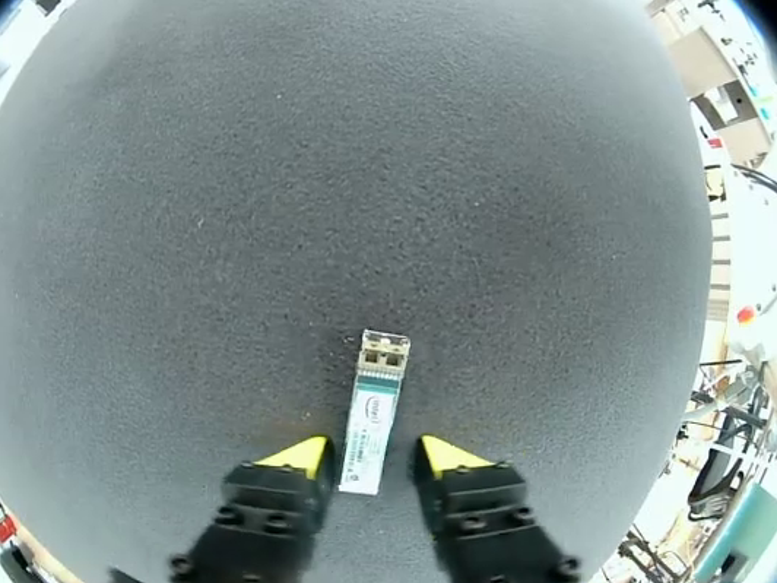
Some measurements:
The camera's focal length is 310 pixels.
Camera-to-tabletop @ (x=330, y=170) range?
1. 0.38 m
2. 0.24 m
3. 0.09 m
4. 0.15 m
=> 3
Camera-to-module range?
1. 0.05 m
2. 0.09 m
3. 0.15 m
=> 2
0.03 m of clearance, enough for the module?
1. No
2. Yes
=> 2
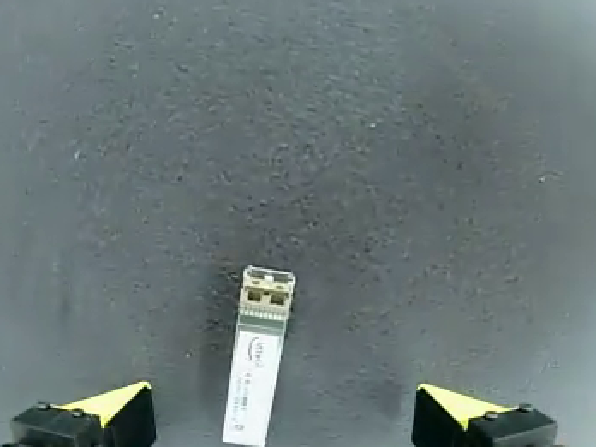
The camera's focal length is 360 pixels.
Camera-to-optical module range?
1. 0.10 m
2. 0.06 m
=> 1
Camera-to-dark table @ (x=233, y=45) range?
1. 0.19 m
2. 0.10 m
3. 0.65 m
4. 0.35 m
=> 2
